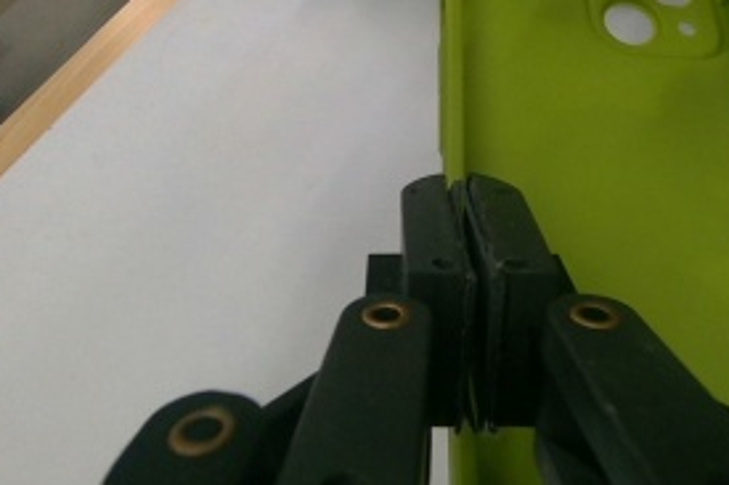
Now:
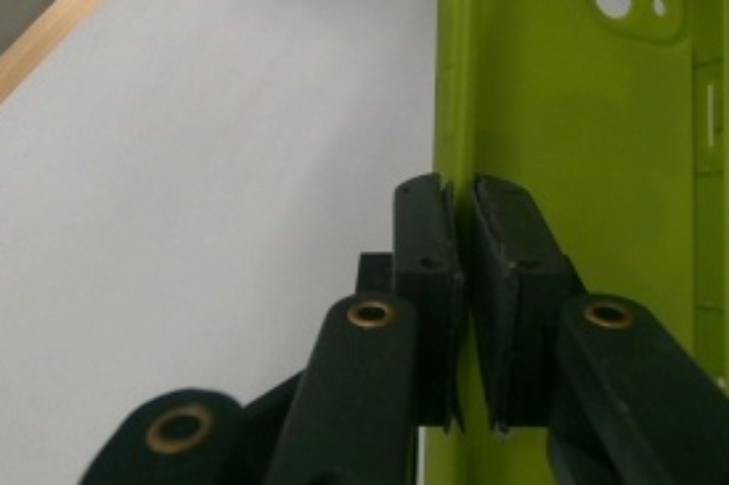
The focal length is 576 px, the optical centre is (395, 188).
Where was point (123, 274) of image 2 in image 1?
[186, 275]
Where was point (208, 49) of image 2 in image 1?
[270, 61]
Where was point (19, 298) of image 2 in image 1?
[87, 292]
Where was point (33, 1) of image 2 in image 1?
[86, 4]
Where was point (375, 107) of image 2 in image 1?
[434, 125]
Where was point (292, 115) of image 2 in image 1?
[353, 129]
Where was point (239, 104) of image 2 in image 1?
[301, 116]
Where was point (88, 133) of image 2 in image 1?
[154, 138]
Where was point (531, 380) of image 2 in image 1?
on the gripper
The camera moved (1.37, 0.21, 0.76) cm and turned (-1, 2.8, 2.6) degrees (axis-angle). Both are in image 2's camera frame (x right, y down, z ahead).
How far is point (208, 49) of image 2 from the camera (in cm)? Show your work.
Match in image 1: (270, 61)
Lens distortion: small
With the camera's turn undone = (270, 61) rotated by (1, -2.8, -2.6) degrees = (234, 55)
Disparity in x = 234 - 208 = 26 px
Pixels from centre = 234 - 395 = -161 px
Depth = (focal length * move right - pixels from centre * move ahead) / disparity = (576 * 1.37 - (-161) * 0.76) / 26 = (789.12 - (-122.36)) / 26 = 911.48 / 26 = 35.1 cm
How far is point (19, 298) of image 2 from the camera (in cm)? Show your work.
Match in image 1: (87, 292)
Lens distortion: small
With the camera's turn undone = (87, 292) rotated by (1, -2.8, -2.6) degrees = (56, 299)
Disparity in x = 56 - 19 = 37 px
Pixels from centre = 56 - 395 = -339 px
Depth = (focal length * move right - pixels from centre * move ahead) / disparity = (576 * 1.37 - (-339) * 0.76) / 37 = (789.12 - (-257.64)) / 37 = 1046.76 / 37 = 28.3 cm
